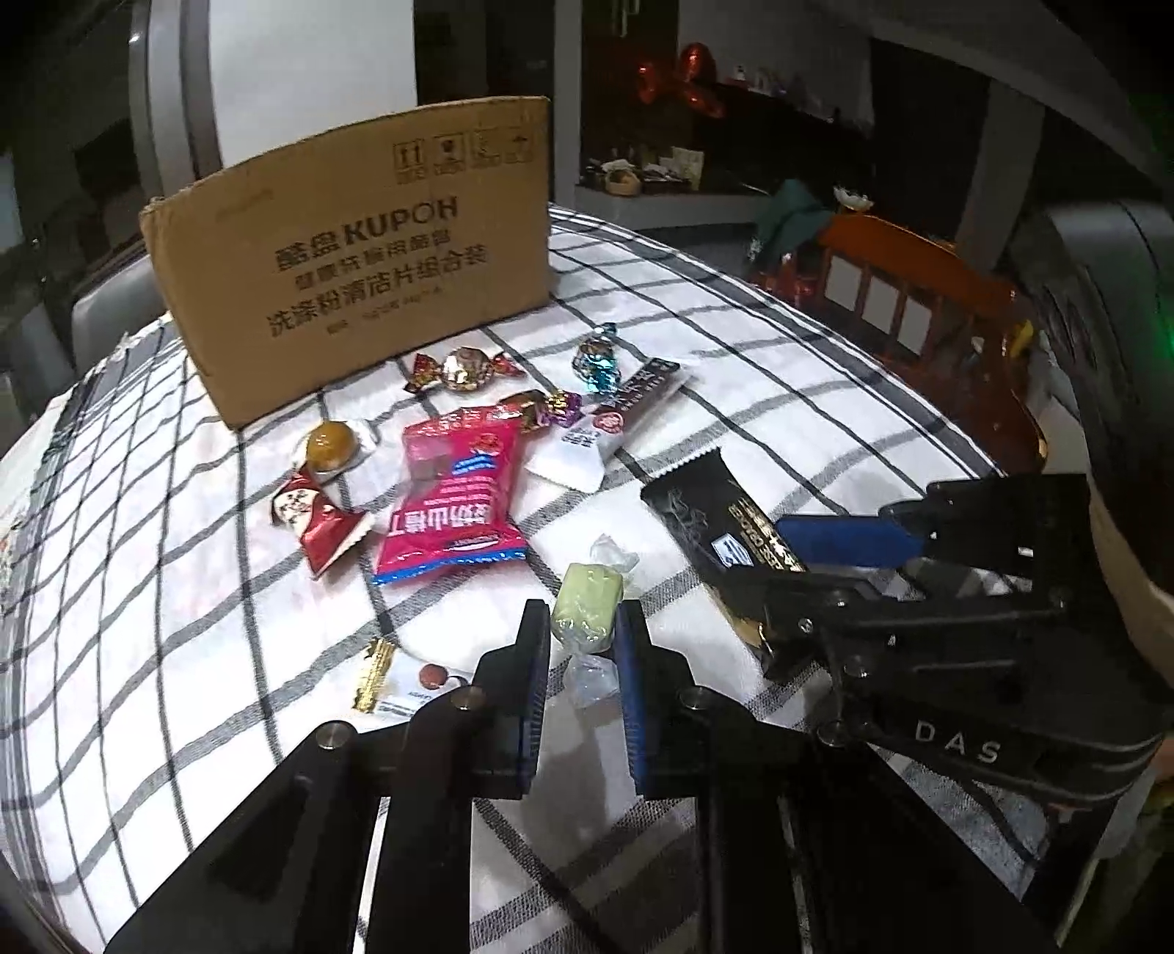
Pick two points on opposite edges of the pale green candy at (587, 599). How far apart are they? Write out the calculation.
Actual span ≈ 2.6 cm
Edges: (575, 651), (597, 564)
Span in the image = √((597 - 575)² + (651 - 564)²) = 90 px
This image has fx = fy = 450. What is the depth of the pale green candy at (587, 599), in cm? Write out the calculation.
Depth = focal length × actual span / span in the image = 450 × 2.6 / 90 = 13.0 cm
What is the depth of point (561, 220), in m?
0.455
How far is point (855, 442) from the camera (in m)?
0.215
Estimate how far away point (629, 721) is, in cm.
8.0
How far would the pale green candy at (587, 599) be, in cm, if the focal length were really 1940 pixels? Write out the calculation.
Depth = focal length × actual span / span in the image = 1940 × 2.6 / 90 = 56.0 cm
